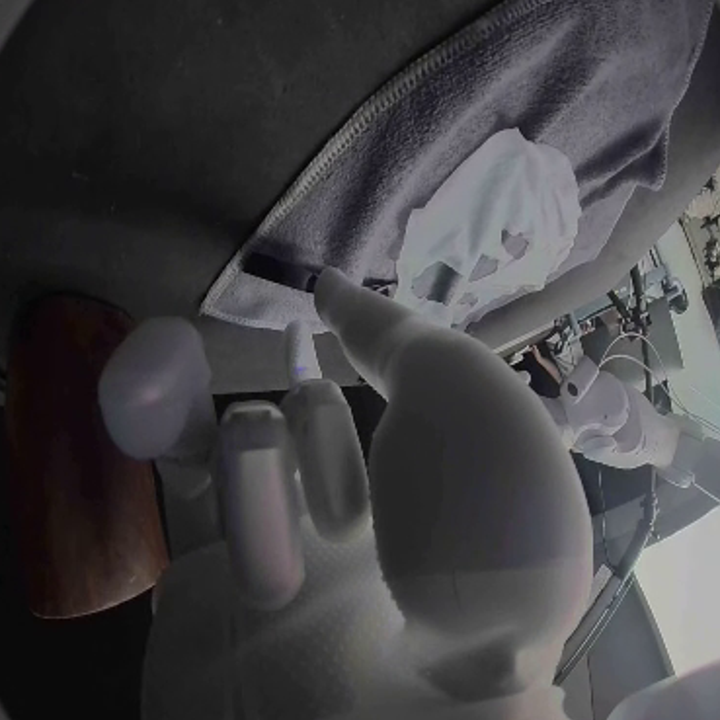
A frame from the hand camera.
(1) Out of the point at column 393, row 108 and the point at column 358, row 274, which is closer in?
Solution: the point at column 393, row 108
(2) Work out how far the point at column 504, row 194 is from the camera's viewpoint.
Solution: ~12.1 centimeters
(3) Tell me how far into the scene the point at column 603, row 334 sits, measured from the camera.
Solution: ~95.0 centimeters
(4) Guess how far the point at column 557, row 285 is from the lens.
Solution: ~32.8 centimeters
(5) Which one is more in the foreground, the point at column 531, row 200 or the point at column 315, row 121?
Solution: the point at column 315, row 121
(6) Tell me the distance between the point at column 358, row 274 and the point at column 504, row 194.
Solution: ~9.3 centimeters
